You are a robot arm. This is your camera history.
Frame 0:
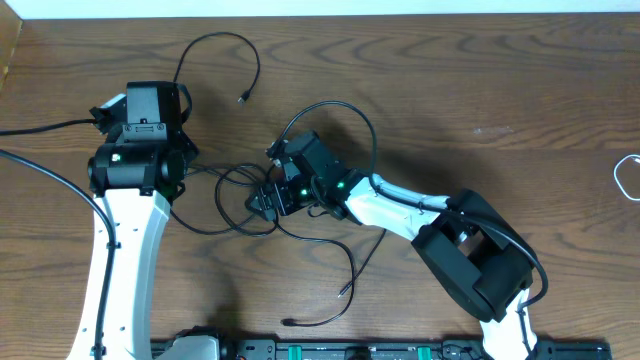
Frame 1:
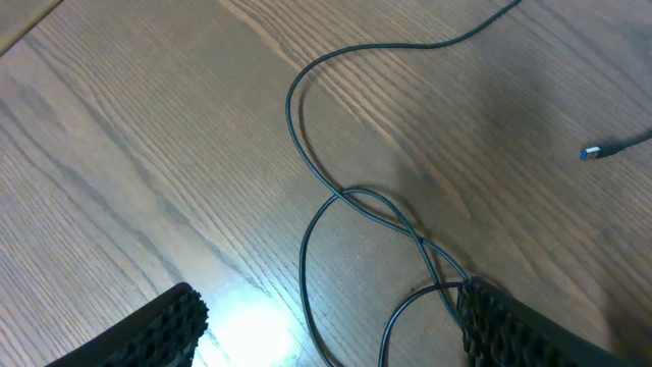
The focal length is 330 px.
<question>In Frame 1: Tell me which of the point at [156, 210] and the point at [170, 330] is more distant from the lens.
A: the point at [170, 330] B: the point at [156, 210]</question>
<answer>B</answer>
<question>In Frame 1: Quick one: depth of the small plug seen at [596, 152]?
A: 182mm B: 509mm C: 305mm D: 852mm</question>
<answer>C</answer>
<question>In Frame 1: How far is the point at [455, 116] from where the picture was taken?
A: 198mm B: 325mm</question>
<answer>B</answer>
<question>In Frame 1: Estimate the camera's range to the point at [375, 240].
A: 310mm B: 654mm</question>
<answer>A</answer>
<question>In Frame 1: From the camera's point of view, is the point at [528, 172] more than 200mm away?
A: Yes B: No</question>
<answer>A</answer>
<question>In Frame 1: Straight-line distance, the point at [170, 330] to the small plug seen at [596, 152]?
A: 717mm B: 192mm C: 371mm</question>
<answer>C</answer>
